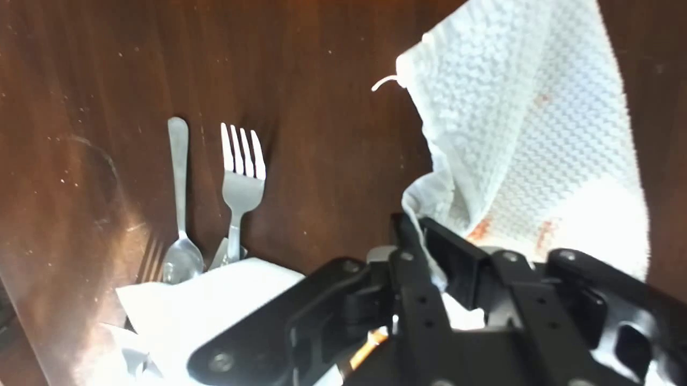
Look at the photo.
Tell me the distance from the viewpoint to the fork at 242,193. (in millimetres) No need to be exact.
259 mm

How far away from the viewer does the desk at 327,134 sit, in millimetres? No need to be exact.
237 mm

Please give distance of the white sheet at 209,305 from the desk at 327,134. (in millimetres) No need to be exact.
156 mm

